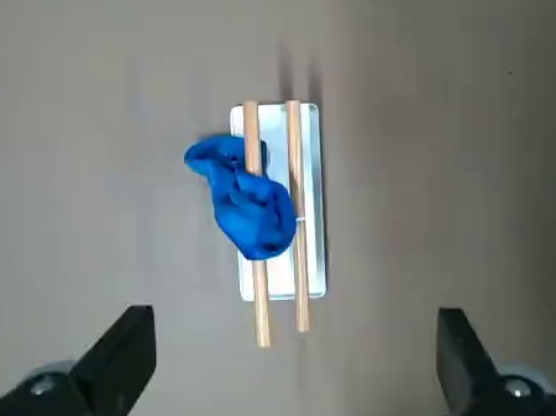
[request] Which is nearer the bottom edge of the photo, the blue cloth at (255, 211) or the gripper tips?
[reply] the gripper tips
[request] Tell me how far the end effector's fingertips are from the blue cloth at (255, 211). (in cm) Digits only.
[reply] 28.8
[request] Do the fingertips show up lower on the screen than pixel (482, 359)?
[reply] no
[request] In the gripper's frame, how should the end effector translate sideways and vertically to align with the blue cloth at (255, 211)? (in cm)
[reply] left: 6.0, down: 3.2
